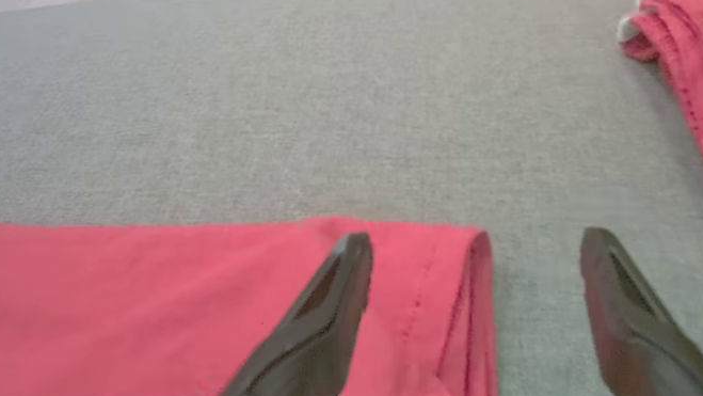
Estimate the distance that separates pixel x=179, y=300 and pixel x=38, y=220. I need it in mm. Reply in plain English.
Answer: distance from pixel x=179, y=300 to pixel x=38, y=220 is roughly 98mm
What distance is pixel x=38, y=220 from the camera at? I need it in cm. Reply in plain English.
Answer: Pixel x=38, y=220 appears at a camera distance of 24.3cm.
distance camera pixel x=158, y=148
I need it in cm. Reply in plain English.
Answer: The distance from the camera to pixel x=158, y=148 is 25.8cm.
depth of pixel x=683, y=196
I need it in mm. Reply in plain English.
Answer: The camera sees pixel x=683, y=196 at a depth of 182mm.
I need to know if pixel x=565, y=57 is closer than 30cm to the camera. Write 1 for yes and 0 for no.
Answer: 1
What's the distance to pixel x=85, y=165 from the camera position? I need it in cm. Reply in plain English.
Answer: Looking through the camera, pixel x=85, y=165 is about 26.0cm away.
